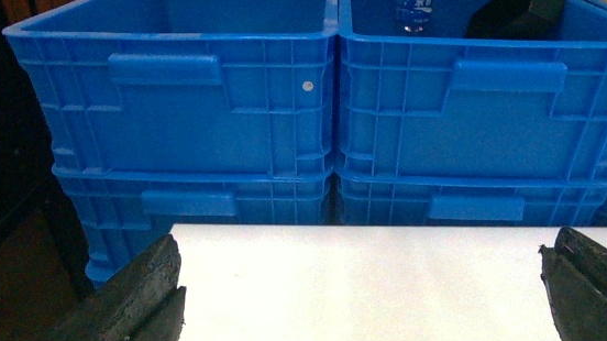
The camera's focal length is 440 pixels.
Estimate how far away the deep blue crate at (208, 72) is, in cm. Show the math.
Actual size ~ 29.5 cm
Edge pixels: (26, 70), (332, 74)
Apparent size = sqrt((332 - 26)**2 + (74 - 70)**2) = 306 px
Distance from the camera = focal length * actual size / apparent size = 440 * 29.5 / 306 = 42.4 cm
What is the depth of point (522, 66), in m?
0.403
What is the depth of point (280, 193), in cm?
49.0
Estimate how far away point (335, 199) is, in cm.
52.8
